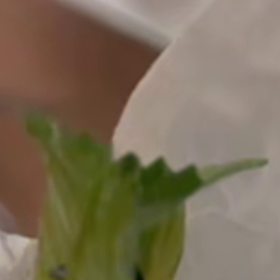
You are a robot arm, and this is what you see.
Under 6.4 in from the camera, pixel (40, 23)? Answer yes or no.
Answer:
No
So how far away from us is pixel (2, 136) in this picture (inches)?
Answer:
~14.0 in
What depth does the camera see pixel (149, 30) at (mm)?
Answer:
~387 mm
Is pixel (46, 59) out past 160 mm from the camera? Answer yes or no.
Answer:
Yes
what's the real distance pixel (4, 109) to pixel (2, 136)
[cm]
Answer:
~1.7 cm
